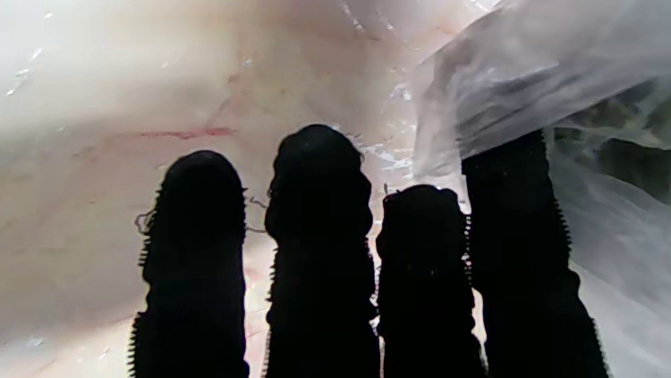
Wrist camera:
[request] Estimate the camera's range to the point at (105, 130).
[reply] 6 inches
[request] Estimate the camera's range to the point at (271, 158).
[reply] 9 inches
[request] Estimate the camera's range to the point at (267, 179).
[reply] 9 inches
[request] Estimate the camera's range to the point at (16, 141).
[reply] 6 inches
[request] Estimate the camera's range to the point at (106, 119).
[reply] 6 inches
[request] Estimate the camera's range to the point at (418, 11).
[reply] 10 inches
